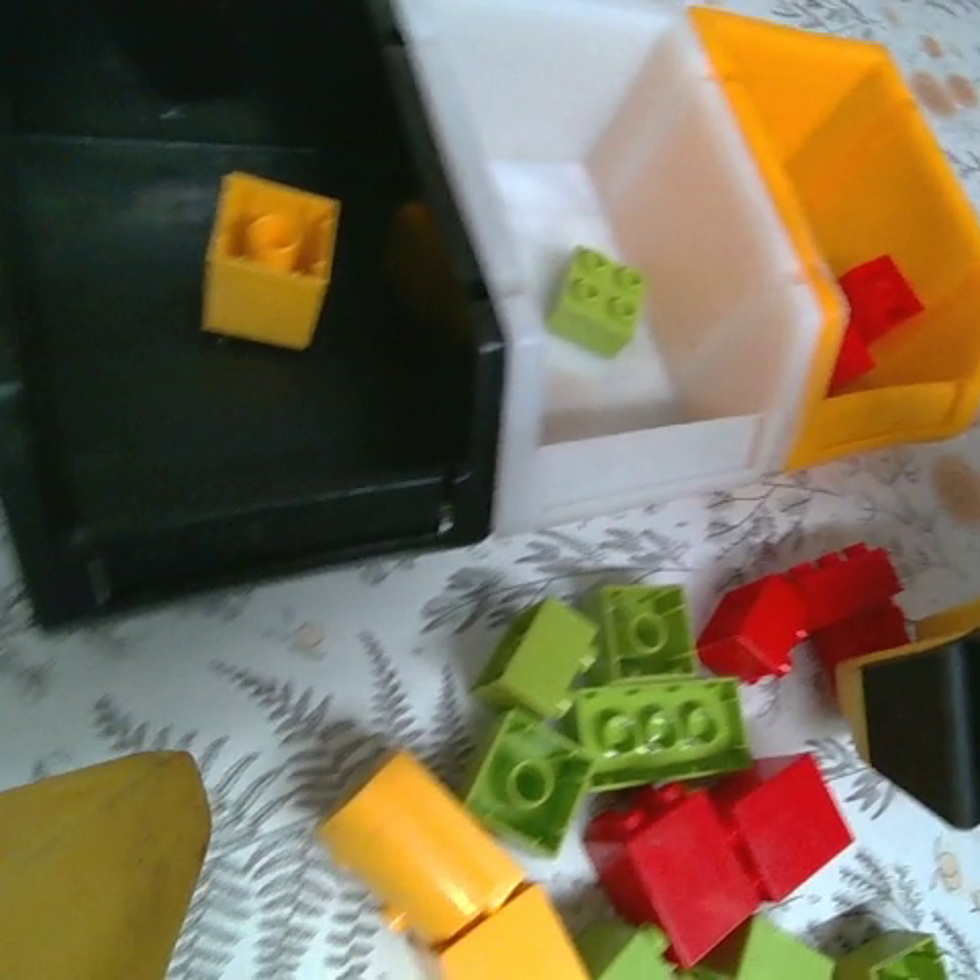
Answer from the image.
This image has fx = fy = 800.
**Question:** Is the horizontal gap from the orange-yellow plastic lego at column 276, row 229 to the right edge bigger than half the image width?
**Answer:** yes

**Question:** Filling the blank in 'the green lego at column 599, row 305 is to the ___ of the orange-yellow plastic lego at column 276, row 229', which word makes it true, right or left?
**Answer:** right

**Question:** Compared with the spot now at the image centre, does the red lego at column 670, row 868 slip out of the picture earlier or later when the camera turns left?
**Answer:** earlier

